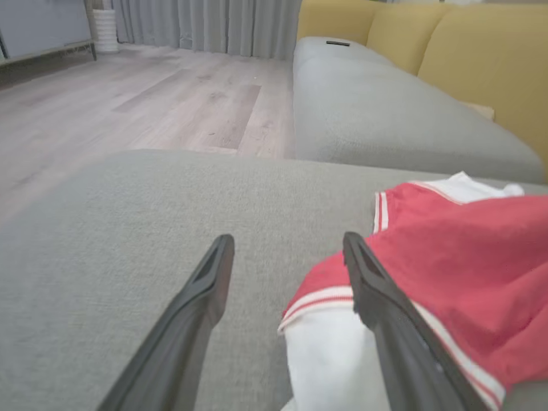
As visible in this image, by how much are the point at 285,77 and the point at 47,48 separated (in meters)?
1.797

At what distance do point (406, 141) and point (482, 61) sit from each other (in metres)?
0.692

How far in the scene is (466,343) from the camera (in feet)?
0.489

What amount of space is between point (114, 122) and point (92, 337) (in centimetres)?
149.2

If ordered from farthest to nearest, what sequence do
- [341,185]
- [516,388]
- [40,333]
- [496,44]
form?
[496,44], [341,185], [40,333], [516,388]

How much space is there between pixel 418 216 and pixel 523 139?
0.738 metres

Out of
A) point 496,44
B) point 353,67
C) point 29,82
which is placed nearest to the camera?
point 496,44

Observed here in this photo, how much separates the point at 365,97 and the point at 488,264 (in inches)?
26.49

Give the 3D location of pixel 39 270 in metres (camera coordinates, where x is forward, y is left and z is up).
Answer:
(0.217, 0.183, -0.051)

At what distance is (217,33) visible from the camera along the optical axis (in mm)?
3337

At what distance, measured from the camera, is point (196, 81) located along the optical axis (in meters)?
2.192

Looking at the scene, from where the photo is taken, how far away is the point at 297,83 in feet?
4.438

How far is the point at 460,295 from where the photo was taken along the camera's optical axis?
0.183m

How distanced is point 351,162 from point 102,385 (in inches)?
21.58

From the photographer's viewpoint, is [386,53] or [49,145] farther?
[386,53]

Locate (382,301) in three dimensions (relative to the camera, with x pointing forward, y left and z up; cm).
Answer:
(7.3, -2.9, -2.6)

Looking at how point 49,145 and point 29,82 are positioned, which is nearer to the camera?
point 49,145

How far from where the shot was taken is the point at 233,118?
1599mm

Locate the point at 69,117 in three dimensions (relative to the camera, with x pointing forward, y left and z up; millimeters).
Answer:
(1414, 1015, 438)

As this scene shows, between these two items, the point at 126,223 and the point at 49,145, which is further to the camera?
the point at 49,145

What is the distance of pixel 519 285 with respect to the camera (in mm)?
187

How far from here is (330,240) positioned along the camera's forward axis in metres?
0.251

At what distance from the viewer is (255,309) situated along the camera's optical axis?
0.629ft
